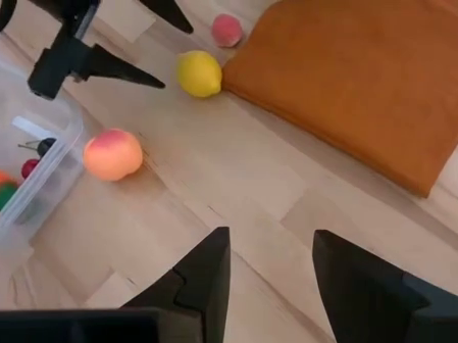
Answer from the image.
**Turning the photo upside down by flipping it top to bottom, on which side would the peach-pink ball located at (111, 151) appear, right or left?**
left

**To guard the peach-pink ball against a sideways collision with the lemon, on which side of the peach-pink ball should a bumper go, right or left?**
right

